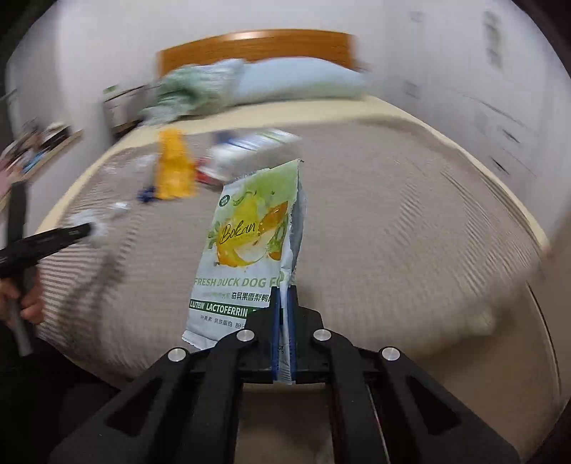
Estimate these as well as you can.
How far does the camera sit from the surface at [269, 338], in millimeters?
about 84mm
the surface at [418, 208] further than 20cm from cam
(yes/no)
yes
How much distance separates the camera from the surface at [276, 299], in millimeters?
about 111mm
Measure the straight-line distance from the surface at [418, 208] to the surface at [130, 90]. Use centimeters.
about 214.8cm
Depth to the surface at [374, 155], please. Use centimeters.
about 52.3cm
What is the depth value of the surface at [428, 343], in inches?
about 8.2in
